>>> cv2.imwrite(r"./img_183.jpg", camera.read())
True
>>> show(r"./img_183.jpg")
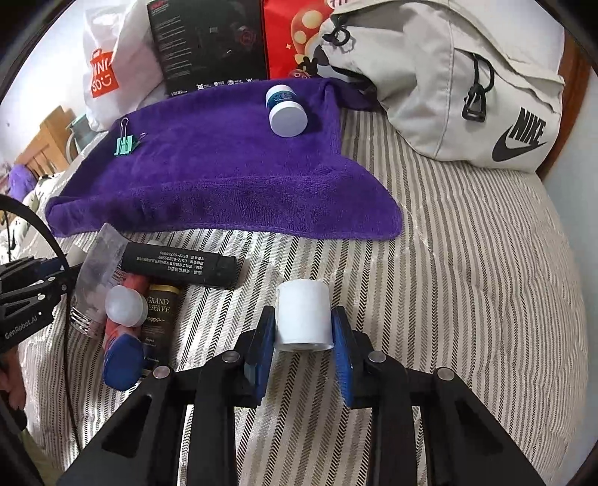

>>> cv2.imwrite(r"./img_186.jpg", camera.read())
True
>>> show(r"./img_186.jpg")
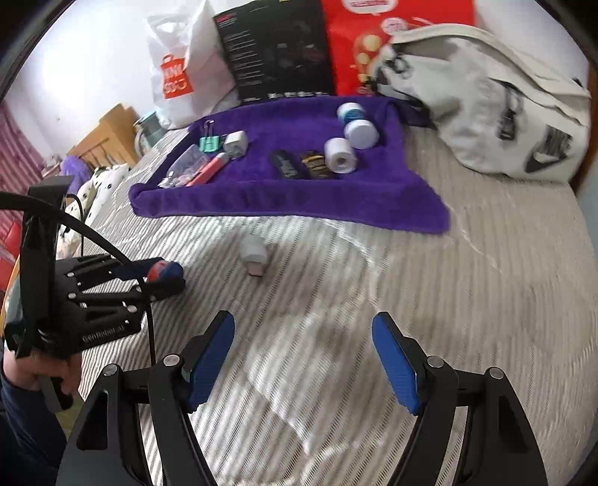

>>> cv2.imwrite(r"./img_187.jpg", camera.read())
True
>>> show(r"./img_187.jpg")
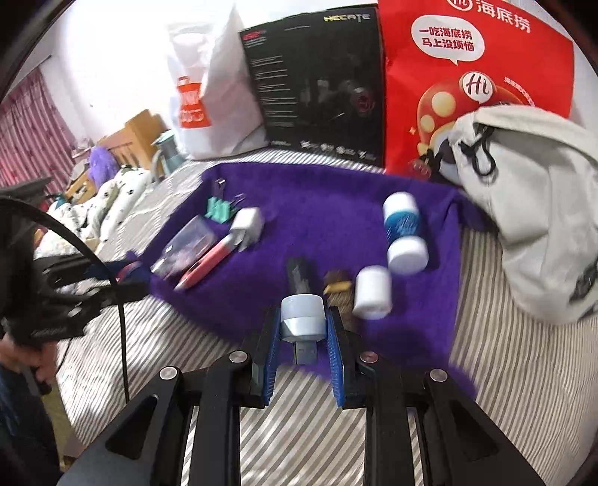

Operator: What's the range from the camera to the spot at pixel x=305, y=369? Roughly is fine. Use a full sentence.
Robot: In camera coordinates, the spot at pixel x=305, y=369 has a depth of 0.17 m.
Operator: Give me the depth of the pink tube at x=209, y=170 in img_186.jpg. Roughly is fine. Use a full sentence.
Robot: The range from the camera to the pink tube at x=209, y=170 in img_186.jpg is 0.27 m.
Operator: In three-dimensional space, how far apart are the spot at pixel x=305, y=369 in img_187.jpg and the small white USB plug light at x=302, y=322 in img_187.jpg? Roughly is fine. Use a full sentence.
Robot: The spot at pixel x=305, y=369 in img_187.jpg and the small white USB plug light at x=302, y=322 in img_187.jpg sit about 0.09 m from each other.
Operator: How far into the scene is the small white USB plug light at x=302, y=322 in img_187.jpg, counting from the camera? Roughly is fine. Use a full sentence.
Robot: The depth of the small white USB plug light at x=302, y=322 in img_187.jpg is 0.11 m.
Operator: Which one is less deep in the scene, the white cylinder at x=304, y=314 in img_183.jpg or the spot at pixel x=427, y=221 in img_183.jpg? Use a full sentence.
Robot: Of the white cylinder at x=304, y=314 in img_183.jpg and the spot at pixel x=427, y=221 in img_183.jpg, the shallower in depth is the white cylinder at x=304, y=314 in img_183.jpg.
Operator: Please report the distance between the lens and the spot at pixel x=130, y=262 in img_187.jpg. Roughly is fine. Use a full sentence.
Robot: The spot at pixel x=130, y=262 in img_187.jpg appears at a camera distance of 0.17 m.
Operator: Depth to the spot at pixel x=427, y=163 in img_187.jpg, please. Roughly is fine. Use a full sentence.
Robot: The depth of the spot at pixel x=427, y=163 in img_187.jpg is 0.24 m.
